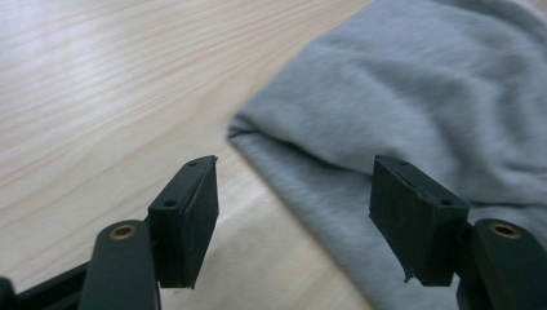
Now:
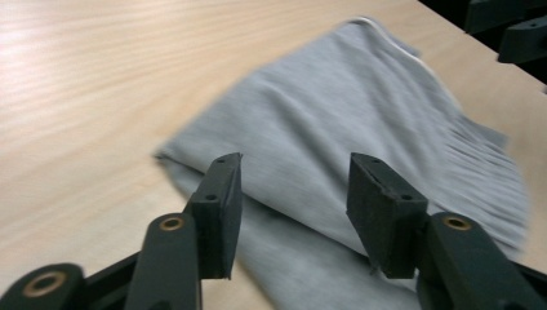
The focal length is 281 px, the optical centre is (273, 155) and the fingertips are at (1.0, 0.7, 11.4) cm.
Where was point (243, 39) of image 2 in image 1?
[306, 6]
